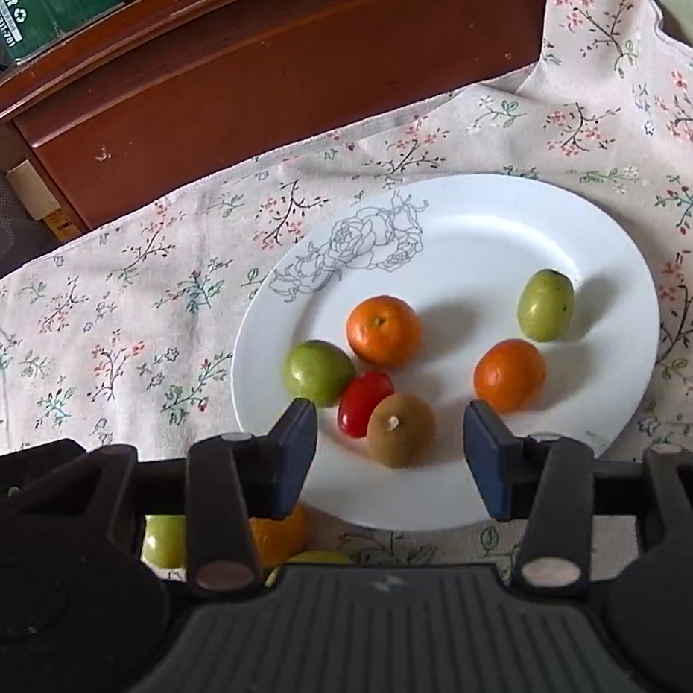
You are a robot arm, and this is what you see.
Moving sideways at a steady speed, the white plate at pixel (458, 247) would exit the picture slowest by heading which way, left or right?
Left
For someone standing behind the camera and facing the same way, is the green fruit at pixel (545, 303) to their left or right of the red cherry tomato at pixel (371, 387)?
Right
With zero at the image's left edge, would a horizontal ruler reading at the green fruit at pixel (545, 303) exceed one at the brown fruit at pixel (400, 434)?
Yes
